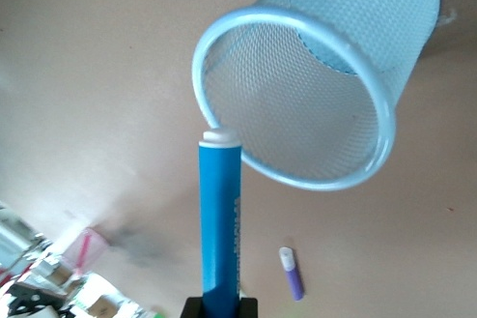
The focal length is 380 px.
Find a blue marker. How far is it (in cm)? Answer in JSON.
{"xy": [219, 148], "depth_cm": 12.2}
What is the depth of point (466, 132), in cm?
22.6
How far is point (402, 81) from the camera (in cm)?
14.7
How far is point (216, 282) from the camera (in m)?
0.139
